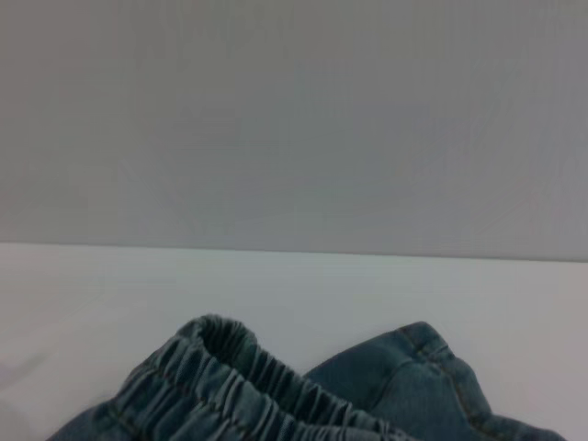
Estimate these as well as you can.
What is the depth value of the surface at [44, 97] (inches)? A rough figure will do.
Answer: 15 inches
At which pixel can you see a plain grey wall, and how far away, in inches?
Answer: [294, 110], 14 inches
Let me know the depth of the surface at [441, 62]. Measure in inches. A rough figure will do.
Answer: 13 inches
